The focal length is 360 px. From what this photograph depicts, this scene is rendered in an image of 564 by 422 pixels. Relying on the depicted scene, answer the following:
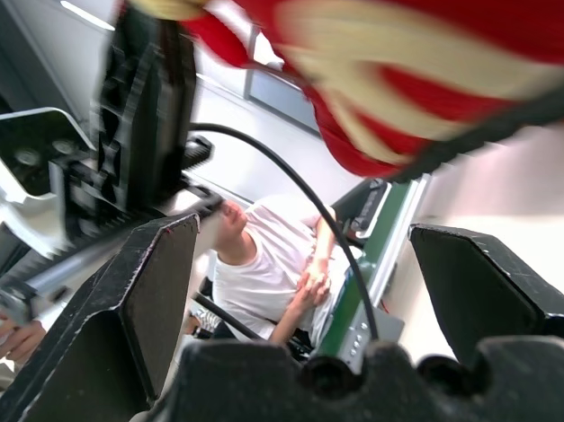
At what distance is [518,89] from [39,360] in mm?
142

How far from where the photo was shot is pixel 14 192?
0.149 m

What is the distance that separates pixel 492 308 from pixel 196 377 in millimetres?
59

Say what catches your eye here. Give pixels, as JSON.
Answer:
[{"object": "person", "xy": [265, 268]}]

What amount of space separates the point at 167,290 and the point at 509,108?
120 millimetres

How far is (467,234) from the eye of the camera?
3.12 inches

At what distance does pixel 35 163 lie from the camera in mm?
150

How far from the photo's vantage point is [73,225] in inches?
5.96

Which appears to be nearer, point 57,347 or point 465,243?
point 57,347

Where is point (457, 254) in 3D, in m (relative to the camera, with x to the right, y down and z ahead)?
(0.040, 0.010, 0.082)

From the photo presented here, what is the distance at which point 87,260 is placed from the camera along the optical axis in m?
0.125

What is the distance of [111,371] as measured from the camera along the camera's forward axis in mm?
61

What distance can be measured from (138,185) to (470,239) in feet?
0.373

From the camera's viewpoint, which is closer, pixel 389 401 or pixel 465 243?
pixel 389 401

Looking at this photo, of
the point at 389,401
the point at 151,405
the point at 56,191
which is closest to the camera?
the point at 389,401

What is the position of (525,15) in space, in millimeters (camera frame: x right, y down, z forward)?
(67, -54, 98)

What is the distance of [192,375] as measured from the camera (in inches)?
1.85

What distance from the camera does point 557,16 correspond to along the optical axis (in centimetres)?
9.6
